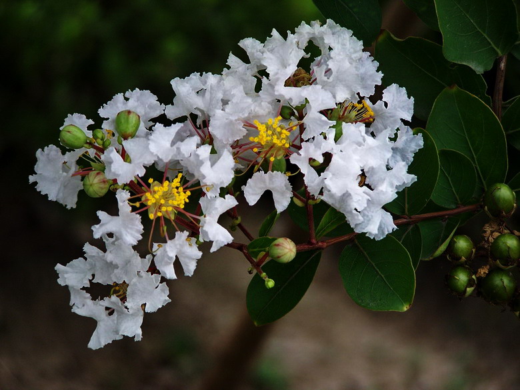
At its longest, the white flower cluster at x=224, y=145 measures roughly 10 cm.
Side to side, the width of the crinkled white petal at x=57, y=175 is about 2 cm.
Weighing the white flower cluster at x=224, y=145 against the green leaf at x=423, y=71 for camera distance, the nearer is the white flower cluster.
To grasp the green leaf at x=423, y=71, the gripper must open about 2 cm.
